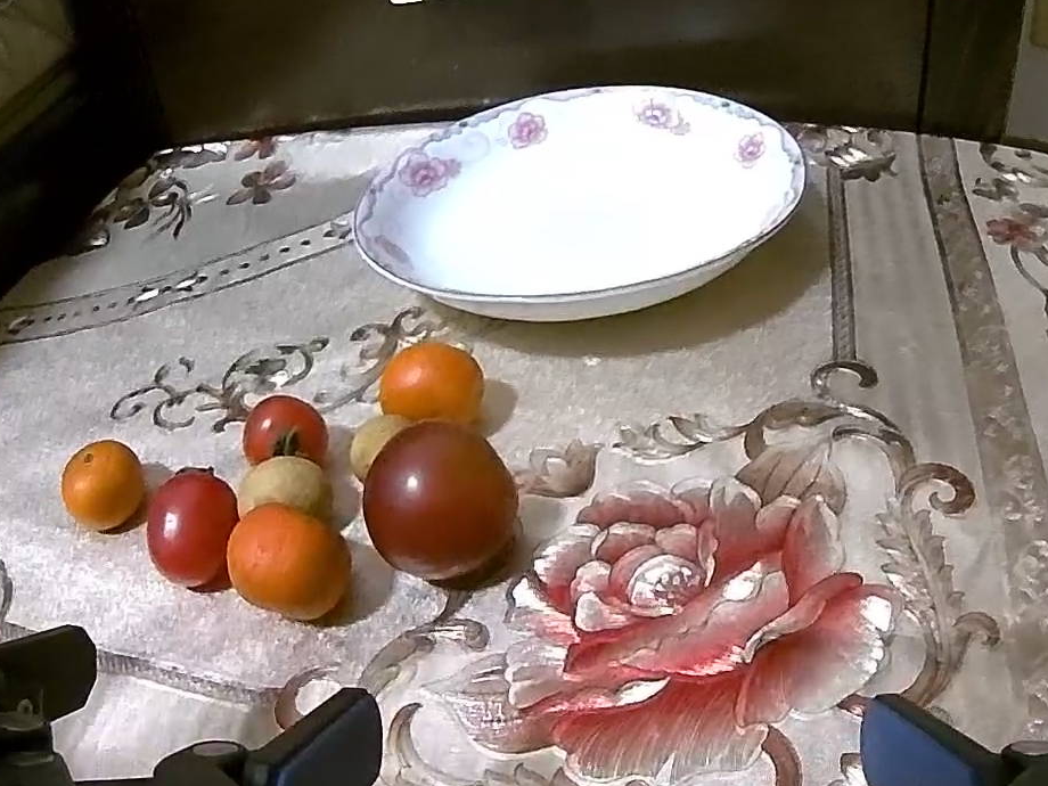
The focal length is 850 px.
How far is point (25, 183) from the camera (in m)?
0.384
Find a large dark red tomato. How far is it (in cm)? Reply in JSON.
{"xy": [440, 501], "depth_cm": 20.9}
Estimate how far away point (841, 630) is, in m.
0.207
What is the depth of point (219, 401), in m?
0.290
